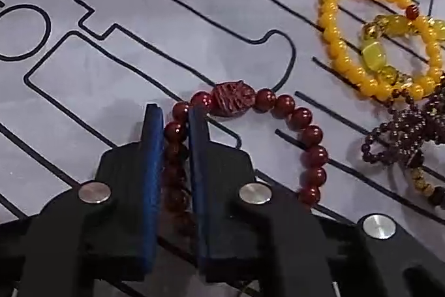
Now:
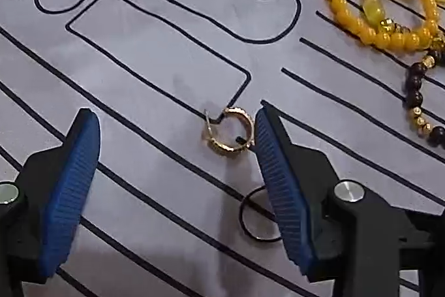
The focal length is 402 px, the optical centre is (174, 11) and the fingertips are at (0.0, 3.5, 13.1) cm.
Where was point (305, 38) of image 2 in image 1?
[300, 91]
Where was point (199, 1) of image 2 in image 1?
[180, 46]
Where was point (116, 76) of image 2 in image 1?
[85, 146]
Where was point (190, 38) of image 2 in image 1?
[170, 95]
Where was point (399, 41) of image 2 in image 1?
[402, 92]
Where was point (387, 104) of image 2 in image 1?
[389, 165]
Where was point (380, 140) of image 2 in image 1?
[380, 207]
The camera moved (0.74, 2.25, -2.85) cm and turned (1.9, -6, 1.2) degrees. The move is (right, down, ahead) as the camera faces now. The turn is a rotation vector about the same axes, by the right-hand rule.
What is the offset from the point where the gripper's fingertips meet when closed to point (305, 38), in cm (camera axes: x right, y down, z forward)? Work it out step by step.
Same point in image 1: (300, 91)
Lens distortion: small
Without the rotation = (300, 91) rotated by (-1.9, 6, -1.2) degrees = (351, 105)
Disparity in y = 105 − 38 = 67 px
Pixels from centre = 105 − 11 = 94 px
Depth = (focal length × move down − pixels from centre × move ahead) ÷ disparity = (402 × 2.25 − 94 × (-2.85)) ÷ 67 = (904.5 − (-267.9)) ÷ 67 = 1172.4 ÷ 67 = 17.5 cm
Right of the camera ≈ 5.9 cm
Down from the camera ≈ 1.2 cm
From the fingertips = (right, down, depth) − fingertips = (5.9, 1.2, 17.5) − (0.0, 3.5, 13.1) = (5.9, -2.3, 4.4) cm
Would closing now pinch that exact spot? no
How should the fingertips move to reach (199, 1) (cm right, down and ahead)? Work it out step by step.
Same point in image 1: (180, 46)
Lens distortion: small
Without the rotation = (180, 46) rotated by (-1.9, 6, -1.2) degrees = (223, 59)
Disparity in y = 59 − 1 = 58 px
Pixels from centre = 59 − 11 = 48 px
Depth = (focal length × move down − pixels from centre × move ahead) ÷ disparity = (402 × 2.25 − 48 × (-2.85)) ÷ 58 = (904.5 − (-136.8)) ÷ 58 = 1041.3 ÷ 58 = 18.0 cm
Right of the camera = (x − centre x) × depth ÷ focal length = (199 − 174) × 18.0 ÷ 402 = 1.1 cm
Down from the camera = (y − centre y) × depth ÷ focal length = (1 − 11) × 18.0 ÷ 402 = -0.4 cm
From the fingertips = (right, down, depth) − fingertips = (1.1, -0.4, 18.0) − (0.0, 3.5, 13.1) = (1.1, -3.9, 4.9) cm
Would closing now pinch that exact spot? no
